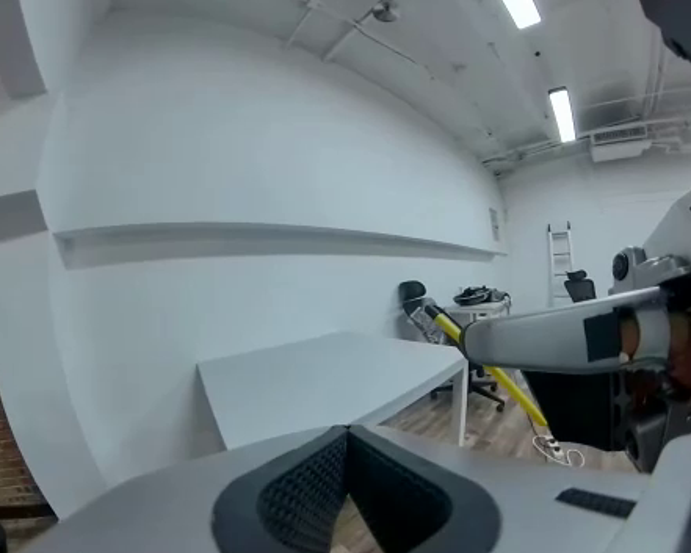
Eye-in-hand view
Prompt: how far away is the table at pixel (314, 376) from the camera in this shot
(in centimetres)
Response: 81.0 cm

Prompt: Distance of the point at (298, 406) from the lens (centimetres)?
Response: 58.7 cm

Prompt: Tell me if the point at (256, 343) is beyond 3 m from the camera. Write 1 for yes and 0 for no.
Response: 0

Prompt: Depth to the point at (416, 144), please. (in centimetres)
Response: 230.9 cm

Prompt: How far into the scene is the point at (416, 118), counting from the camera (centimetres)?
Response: 239.5 cm

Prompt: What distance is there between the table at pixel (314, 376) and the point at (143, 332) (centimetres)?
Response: 91.1 cm

